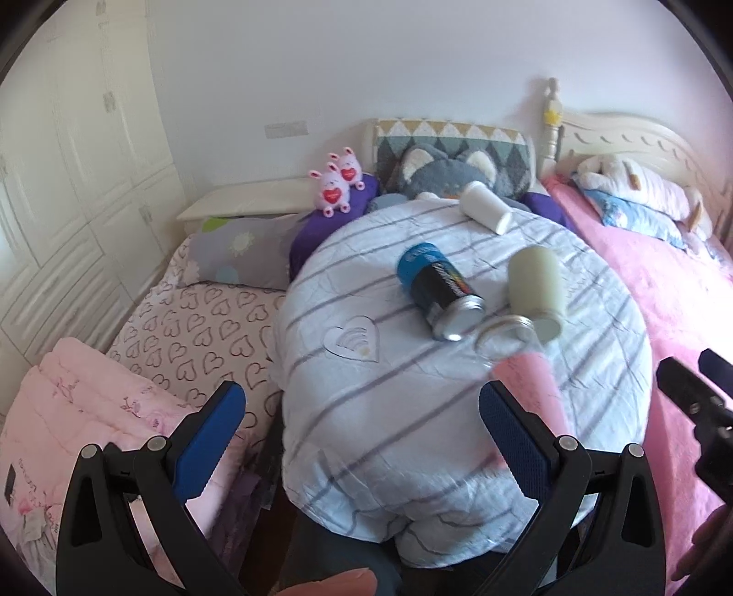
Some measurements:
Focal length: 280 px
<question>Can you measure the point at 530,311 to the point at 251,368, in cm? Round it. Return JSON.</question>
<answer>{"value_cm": 77}</answer>
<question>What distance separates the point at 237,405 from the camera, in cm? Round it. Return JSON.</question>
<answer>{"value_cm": 10}</answer>
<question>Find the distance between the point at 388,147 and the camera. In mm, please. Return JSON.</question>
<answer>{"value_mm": 1046}</answer>
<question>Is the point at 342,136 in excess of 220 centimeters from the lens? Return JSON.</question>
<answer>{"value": false}</answer>
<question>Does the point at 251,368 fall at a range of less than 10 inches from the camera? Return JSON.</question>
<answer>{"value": false}</answer>
